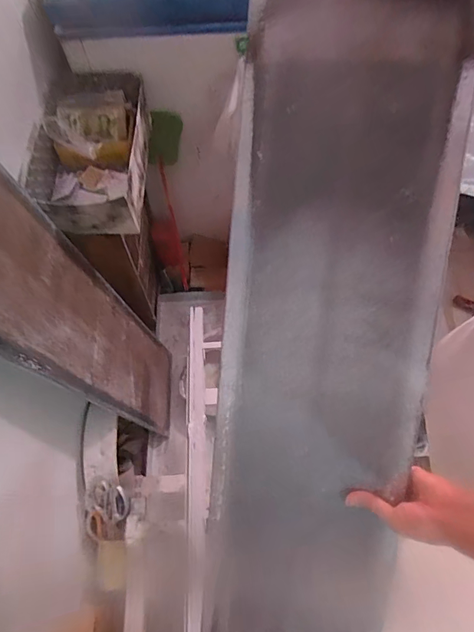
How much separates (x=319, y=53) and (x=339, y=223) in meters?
0.210

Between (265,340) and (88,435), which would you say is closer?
(265,340)

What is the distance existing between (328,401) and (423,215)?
0.872ft

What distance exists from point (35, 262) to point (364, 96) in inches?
21.89

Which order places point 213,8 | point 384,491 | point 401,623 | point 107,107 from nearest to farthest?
point 384,491 → point 213,8 → point 107,107 → point 401,623

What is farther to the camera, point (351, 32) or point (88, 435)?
point (88, 435)

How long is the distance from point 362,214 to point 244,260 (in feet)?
0.532

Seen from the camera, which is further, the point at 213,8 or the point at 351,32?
the point at 213,8

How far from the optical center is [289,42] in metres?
0.496

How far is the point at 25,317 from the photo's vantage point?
62.2cm

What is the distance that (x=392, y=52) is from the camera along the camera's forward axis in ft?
1.577

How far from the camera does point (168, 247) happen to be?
1343 millimetres

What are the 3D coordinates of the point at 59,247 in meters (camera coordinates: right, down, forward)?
(-0.328, -0.127, 0.733)

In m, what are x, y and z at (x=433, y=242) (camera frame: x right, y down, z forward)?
(0.236, -0.088, 0.479)

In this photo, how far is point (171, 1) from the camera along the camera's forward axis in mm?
721

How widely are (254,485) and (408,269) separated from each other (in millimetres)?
366

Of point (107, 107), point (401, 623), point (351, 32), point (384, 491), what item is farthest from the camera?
point (401, 623)

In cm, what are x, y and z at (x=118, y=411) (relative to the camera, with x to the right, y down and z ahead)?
(-27.4, 22.1, 92.2)

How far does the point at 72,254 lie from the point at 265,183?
449 mm

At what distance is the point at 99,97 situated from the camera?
871 millimetres

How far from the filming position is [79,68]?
887mm

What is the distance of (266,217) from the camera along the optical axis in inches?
20.73

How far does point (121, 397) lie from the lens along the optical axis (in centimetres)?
94.3
